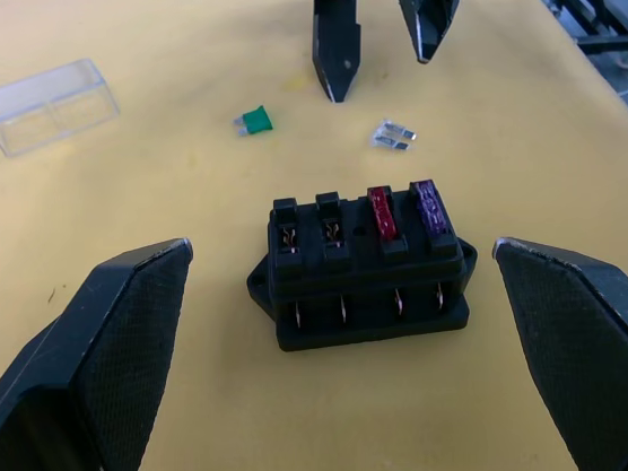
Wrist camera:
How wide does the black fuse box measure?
5 cm
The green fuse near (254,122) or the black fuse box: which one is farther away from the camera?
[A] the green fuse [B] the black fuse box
A
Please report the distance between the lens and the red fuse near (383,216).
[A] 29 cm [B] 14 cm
B
